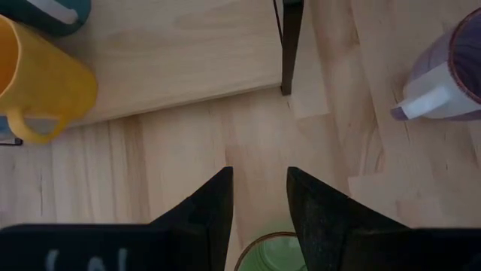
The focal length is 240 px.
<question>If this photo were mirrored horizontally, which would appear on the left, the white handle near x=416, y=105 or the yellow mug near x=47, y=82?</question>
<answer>The white handle.</answer>
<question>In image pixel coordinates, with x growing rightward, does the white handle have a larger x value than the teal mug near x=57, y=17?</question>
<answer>Yes.</answer>
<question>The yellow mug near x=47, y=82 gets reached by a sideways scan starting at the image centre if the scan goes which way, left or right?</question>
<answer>Left.</answer>
